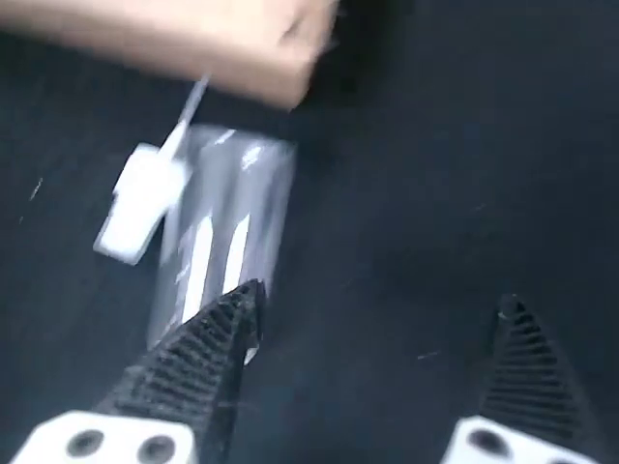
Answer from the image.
**What's the depth of point 278,166 in this frame?
A: 135 millimetres
B: 197 millimetres
C: 286 millimetres
D: 93 millimetres**
B

**For this image, determine the depth of point 614,276.
A: 215 millimetres
B: 322 millimetres**
A

**Work out how far point 489,52 is from the camera's viewpoint.
A: 96 millimetres
B: 202 millimetres**
B

**I'd like the distance from the camera to point 273,246.
A: 558 millimetres
B: 935 millimetres
C: 332 millimetres
D: 198 millimetres**
D

**From the camera's point of view, is point 46,235 more than 300 millimetres away?
A: Yes
B: No**
B

**Estimate depth: point 316,88.
A: 198 millimetres
B: 129 millimetres**
A

**If I'm looking through this camera, how far away is point 384,336?
A: 437 millimetres
B: 209 millimetres**
B

